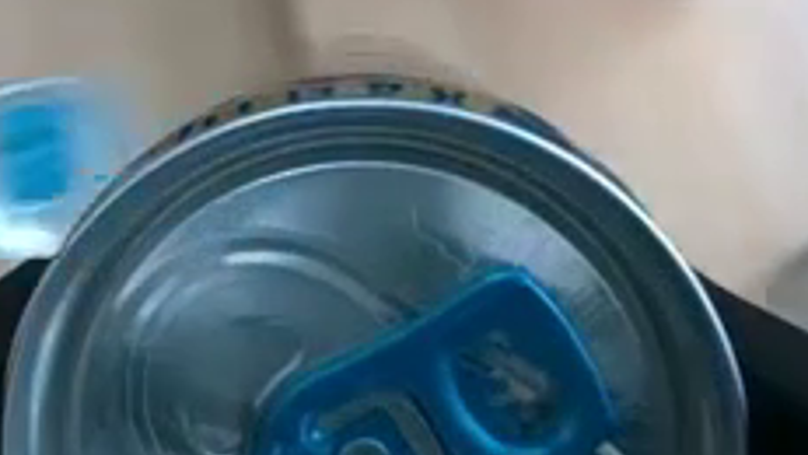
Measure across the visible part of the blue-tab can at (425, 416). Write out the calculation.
Real span ≈ 5.1 cm
Edges: (8, 416), (743, 416)
Span in the image = 743 − 8 = 735 px
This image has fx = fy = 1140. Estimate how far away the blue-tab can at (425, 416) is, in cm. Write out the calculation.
Depth = focal length × real span / span in the image = 1140 × 5.1 / 735 = 7.9 cm
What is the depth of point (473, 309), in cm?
7.7
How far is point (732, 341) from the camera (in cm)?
8.5
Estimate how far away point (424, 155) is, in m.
0.08
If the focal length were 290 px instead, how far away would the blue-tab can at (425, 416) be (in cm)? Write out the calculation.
Depth = focal length × real span / span in the image = 290 × 5.1 / 735 = 2.0 cm
